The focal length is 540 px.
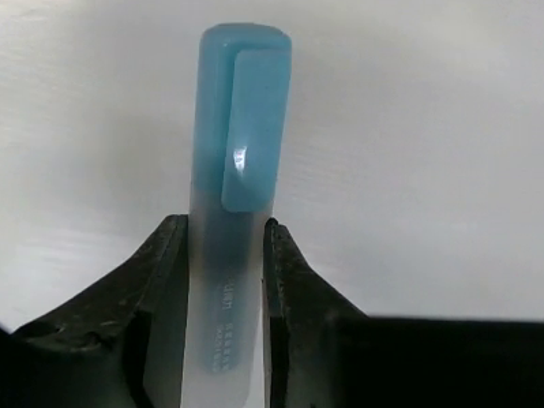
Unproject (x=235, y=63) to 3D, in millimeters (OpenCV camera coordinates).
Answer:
(-9, -33, 125)

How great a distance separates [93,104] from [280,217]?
3.64 inches

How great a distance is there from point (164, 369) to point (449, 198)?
192mm

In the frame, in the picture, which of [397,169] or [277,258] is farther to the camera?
[397,169]

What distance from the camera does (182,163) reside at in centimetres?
21.8

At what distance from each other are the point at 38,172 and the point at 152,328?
5.35 inches

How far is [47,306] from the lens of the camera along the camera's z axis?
0.724 feet

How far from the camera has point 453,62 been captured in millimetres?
240

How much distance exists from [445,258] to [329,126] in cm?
9.5

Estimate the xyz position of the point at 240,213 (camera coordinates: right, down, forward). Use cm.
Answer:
(-0.8, 0.2, 14.0)

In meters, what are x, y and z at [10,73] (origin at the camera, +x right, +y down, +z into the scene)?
(-0.096, -0.048, 0.189)

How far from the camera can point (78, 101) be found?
0.199m

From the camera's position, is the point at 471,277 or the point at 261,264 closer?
the point at 261,264

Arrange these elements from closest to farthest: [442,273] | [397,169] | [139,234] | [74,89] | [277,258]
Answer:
1. [277,258]
2. [74,89]
3. [139,234]
4. [397,169]
5. [442,273]

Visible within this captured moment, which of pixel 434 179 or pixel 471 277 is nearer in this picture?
pixel 434 179

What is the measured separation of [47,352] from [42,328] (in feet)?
0.104

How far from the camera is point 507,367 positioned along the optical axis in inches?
1.32

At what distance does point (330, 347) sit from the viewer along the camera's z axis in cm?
4.2

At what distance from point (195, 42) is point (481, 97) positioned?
0.136m

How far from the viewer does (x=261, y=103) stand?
0.429 feet

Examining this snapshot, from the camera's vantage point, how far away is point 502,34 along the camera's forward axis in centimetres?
24.3

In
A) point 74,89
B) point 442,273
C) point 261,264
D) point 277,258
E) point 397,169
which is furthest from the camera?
point 442,273

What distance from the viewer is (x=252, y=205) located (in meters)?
0.139
